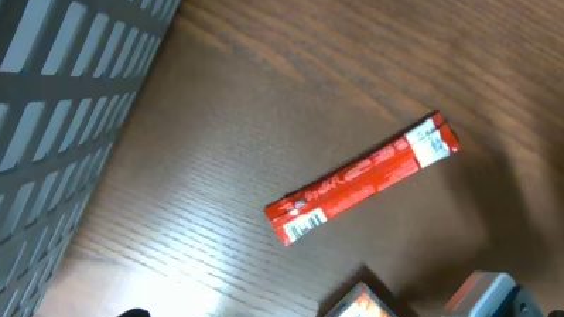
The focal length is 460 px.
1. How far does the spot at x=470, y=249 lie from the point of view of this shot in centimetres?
36.3 cm
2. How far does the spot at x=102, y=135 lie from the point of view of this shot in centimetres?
27.6 cm
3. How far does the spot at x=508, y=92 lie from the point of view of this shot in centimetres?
34.7 cm
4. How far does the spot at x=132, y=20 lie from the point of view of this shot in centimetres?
22.3 cm
